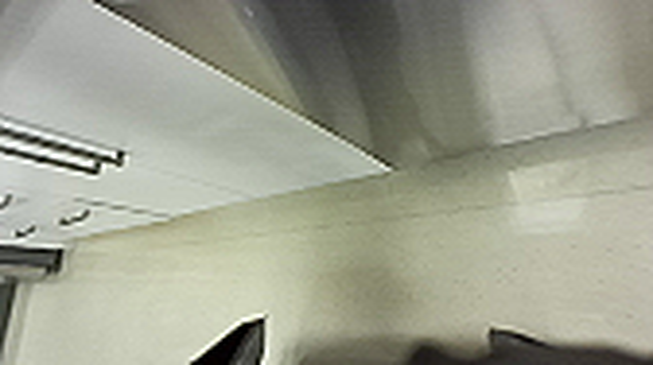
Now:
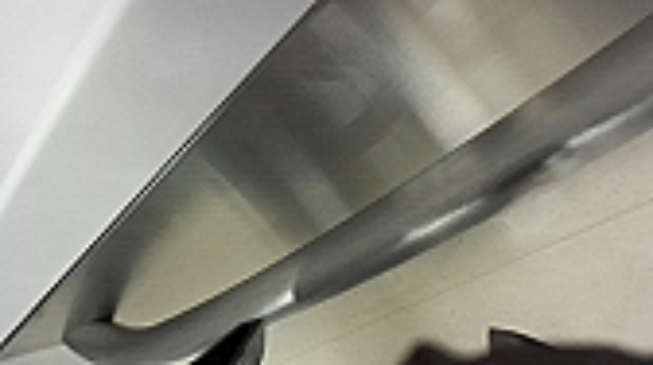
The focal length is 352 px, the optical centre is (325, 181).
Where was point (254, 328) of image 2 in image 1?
on the gripper
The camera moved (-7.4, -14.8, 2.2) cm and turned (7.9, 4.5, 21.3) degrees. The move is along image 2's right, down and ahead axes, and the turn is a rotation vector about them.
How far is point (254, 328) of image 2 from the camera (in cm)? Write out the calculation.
Same point in image 1: it moves with the camera, so can't triangulate
Estimated depth ~ 11.4 cm
